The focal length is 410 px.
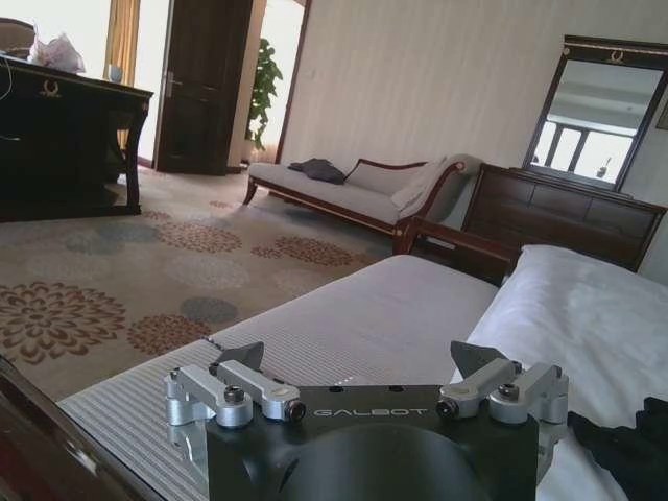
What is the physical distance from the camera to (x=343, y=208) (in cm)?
326.0

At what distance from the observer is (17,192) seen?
2.258 metres

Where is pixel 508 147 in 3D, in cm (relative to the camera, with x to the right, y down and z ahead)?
(139.3, -87.2, 330.4)

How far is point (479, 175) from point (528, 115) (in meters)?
0.712

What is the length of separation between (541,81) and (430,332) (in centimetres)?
293.7

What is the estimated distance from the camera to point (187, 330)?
156.7cm

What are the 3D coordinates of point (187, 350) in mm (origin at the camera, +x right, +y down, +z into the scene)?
(-260, 165, 716)

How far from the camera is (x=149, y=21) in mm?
3874

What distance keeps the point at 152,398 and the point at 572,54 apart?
3.508 metres

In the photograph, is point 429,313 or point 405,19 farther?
point 405,19

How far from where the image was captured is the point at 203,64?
13.473ft

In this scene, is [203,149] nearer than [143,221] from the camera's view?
No

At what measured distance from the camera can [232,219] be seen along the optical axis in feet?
10.332

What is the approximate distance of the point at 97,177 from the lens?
8.973 ft

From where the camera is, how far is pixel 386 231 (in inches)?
123.75

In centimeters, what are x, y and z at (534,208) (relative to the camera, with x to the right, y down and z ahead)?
(138.8, -33.3, 286.1)

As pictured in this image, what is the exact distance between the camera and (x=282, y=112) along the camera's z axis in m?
4.479

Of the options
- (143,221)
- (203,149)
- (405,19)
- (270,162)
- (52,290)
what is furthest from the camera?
(270,162)

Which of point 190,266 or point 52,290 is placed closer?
point 52,290

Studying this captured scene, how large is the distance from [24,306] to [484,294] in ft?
5.316

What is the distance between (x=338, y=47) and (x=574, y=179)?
2.373 m

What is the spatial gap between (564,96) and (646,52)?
0.517 m

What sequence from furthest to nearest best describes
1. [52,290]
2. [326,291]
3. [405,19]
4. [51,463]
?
[405,19] > [52,290] > [326,291] > [51,463]
